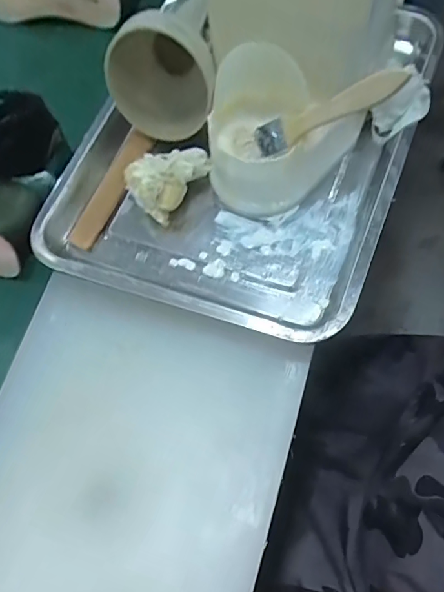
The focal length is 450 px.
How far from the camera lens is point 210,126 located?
1.371 ft

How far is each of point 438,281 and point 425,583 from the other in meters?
1.114

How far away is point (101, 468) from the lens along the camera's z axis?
358 mm

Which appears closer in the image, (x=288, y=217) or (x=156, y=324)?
(x=156, y=324)

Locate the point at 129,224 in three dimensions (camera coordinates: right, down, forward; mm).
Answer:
(-83, -61, 457)

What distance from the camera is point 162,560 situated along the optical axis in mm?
316

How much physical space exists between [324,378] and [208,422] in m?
0.178

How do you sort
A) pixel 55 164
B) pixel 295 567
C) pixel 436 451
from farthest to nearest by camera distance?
pixel 55 164, pixel 295 567, pixel 436 451

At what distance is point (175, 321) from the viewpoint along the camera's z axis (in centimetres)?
38.2

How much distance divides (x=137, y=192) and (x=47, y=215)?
87 mm

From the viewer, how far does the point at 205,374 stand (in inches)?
14.63

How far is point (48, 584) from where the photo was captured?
1.017 ft

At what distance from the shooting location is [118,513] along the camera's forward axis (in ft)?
1.110

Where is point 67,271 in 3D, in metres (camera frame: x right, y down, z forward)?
(-0.129, -0.016, 0.416)

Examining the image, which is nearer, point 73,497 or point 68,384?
point 73,497

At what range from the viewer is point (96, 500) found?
1.132 feet

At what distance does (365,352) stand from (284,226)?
0.175 meters

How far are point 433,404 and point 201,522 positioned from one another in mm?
253

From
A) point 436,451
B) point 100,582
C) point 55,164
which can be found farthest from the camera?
point 55,164

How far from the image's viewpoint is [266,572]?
394 mm

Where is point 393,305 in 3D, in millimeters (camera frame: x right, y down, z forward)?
(492, 30, 1267)

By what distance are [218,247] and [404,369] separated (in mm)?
233

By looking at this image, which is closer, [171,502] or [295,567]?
[171,502]
